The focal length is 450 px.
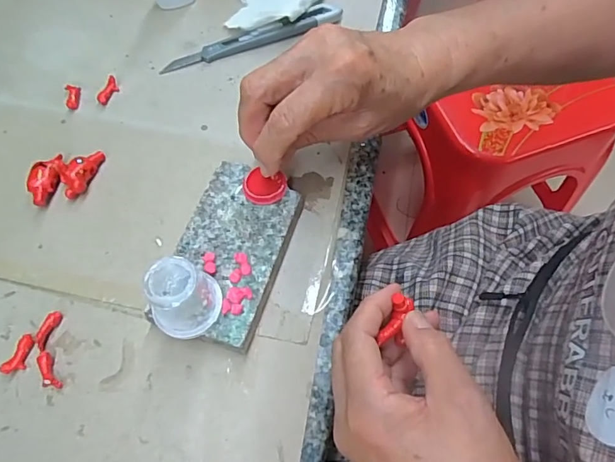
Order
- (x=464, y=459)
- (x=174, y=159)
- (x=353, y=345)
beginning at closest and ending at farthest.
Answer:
(x=464, y=459) → (x=353, y=345) → (x=174, y=159)

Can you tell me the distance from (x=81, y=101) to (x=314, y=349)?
0.833 feet

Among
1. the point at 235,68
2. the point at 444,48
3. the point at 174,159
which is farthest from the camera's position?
the point at 235,68

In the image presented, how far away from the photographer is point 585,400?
0.655ft

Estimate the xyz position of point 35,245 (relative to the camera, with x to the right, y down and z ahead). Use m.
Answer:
(-0.175, 0.010, 0.296)

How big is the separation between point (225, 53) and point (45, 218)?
0.18m

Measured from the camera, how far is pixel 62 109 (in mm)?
344

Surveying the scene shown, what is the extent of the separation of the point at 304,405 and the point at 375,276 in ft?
0.54

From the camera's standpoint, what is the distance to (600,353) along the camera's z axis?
20.2cm

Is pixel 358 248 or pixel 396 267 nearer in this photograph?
pixel 358 248

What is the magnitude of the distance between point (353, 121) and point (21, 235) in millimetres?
226

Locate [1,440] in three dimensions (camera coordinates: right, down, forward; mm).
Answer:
(-164, 112, 247)

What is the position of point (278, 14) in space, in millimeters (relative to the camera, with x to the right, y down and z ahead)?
(-23, -172, 361)

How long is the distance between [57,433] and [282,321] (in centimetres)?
13.4

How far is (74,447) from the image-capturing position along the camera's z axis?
0.24m

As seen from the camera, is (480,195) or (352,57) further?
(480,195)

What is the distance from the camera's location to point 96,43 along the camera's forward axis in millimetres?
383

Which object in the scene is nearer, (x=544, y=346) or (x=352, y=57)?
(x=352, y=57)

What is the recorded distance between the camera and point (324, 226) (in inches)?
11.82

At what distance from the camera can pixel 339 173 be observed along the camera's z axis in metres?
0.32

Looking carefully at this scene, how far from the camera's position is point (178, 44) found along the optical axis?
14.94 inches

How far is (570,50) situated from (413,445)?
0.28 metres

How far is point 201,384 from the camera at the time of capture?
0.845ft
